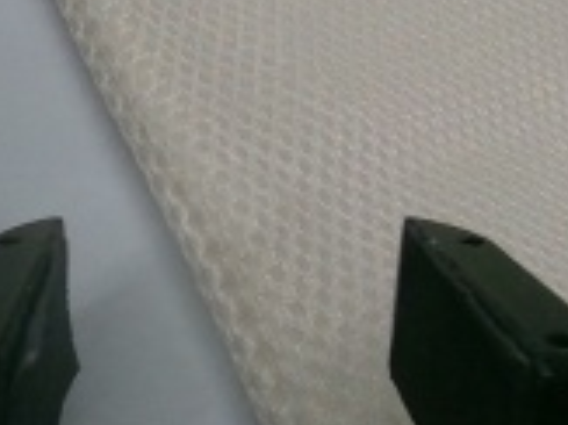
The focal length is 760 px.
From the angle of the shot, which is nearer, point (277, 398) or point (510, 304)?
point (510, 304)

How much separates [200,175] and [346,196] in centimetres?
3.4

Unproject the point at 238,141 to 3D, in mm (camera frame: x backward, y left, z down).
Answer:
(-169, 11, -16)

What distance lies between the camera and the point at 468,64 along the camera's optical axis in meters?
0.206

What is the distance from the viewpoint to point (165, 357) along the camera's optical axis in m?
0.140

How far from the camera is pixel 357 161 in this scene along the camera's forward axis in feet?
0.586

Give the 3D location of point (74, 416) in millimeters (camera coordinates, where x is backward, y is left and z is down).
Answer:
(-129, 37, 36)

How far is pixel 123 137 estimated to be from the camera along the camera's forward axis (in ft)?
0.519

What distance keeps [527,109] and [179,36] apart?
0.302 ft

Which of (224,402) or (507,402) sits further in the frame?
(224,402)

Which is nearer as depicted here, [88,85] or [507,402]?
[507,402]

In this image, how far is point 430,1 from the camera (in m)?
0.212

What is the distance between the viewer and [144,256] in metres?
0.148

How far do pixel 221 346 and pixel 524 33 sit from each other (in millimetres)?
129

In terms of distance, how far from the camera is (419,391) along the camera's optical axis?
0.097 m

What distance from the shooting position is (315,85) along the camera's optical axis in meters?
0.185

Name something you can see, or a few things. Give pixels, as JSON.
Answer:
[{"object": "mesh laundry bag", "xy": [472, 74]}]
